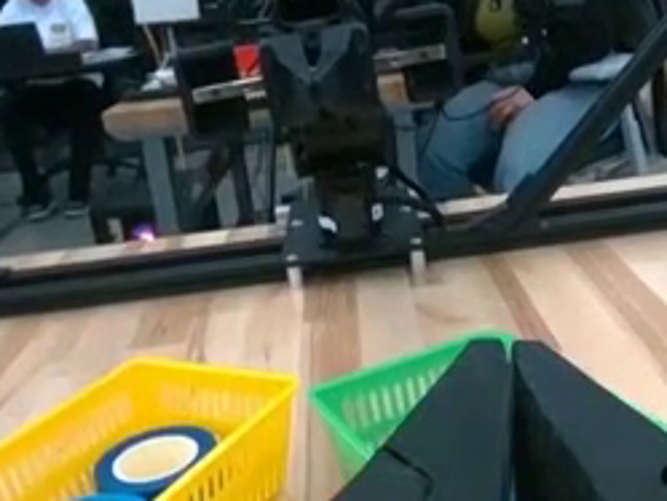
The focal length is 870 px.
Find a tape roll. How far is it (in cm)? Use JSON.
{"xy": [143, 467], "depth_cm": 43.1}
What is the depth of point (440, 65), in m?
0.603
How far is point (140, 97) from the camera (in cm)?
195.1
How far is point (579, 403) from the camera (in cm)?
8.5
